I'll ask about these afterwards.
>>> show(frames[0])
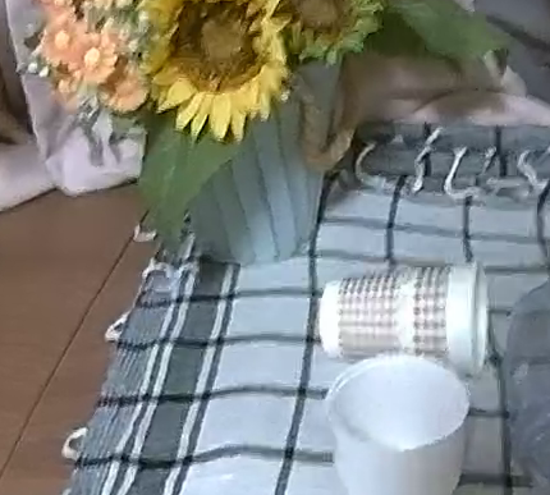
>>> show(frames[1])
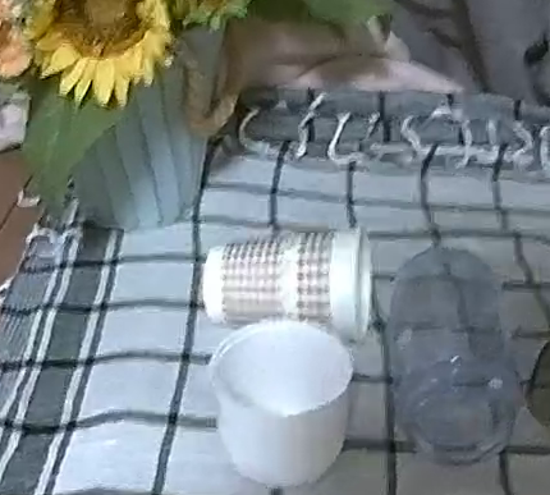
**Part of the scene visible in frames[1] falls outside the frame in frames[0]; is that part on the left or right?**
Right.

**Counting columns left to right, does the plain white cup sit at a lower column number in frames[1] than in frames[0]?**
Yes.

